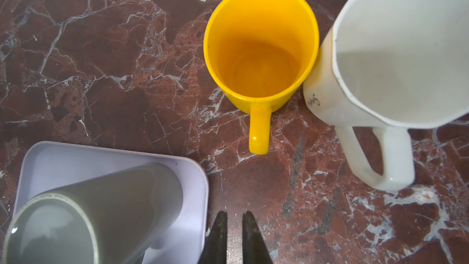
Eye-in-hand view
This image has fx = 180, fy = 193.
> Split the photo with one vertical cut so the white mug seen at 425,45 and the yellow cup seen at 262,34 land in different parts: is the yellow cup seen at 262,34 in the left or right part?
left
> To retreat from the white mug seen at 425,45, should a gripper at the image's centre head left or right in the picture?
left
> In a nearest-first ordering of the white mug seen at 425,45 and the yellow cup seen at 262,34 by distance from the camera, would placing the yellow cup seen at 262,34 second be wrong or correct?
correct
